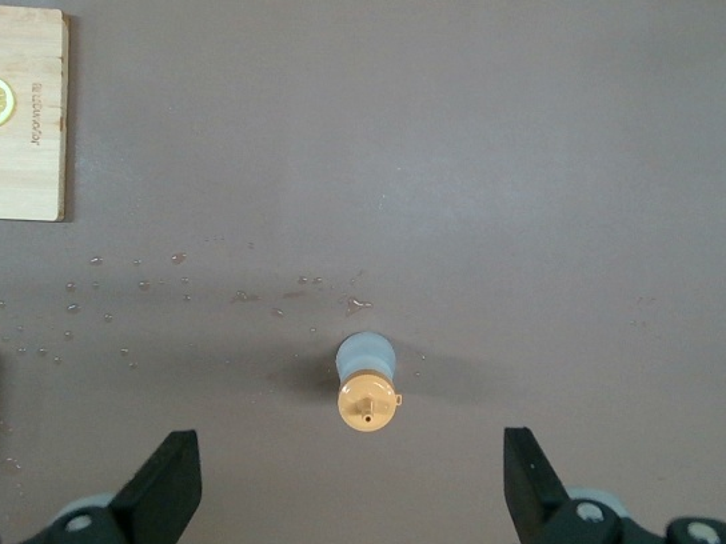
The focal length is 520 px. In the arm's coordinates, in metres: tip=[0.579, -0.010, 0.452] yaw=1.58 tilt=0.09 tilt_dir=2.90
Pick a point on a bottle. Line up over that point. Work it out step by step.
Bottle: pixel (367, 386)
Going straight down, the gripper lands at: (366, 287)
Gap right in the image ≈ 0.001 m
Gap up in the image ≈ -0.074 m
Image right, in the arm's axes = (cos(yaw), sin(yaw)) = (cos(1.58), sin(1.58)) = (-0.009, 1.000)
Image up, in the arm's axes = (-sin(yaw), cos(yaw)) = (-1.000, -0.009)
Move = gap right × image right + gap up × image up = 0.001 × (-0.009, 1.000) + (-0.074) × (-1.000, -0.009) = (0.074, 0.002) m
New position = tip + move = (0.579, -0.010) + (0.074, 0.002) = (0.653, -0.008) m
Distance to move = √(0.074² + 0.002²) = 0.074 m
Lined up already (within 0.02 m)? 0.074 ≥ 0.02, so no
